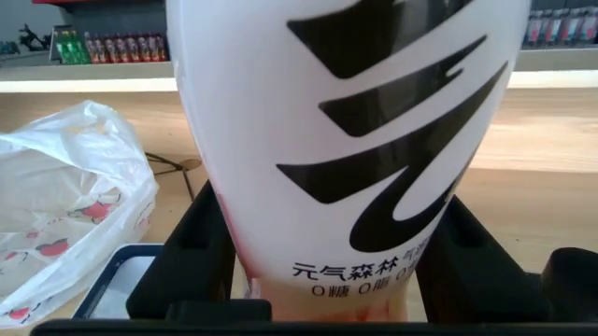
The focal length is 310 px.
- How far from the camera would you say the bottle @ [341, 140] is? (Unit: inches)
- 2.1 in
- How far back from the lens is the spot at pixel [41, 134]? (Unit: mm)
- 342 mm
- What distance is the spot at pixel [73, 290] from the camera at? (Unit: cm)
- 31.1 cm
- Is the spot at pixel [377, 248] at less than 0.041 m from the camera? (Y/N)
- N
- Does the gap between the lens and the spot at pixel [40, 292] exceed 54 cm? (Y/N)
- N
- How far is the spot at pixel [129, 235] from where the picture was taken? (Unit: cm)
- 34.1 cm
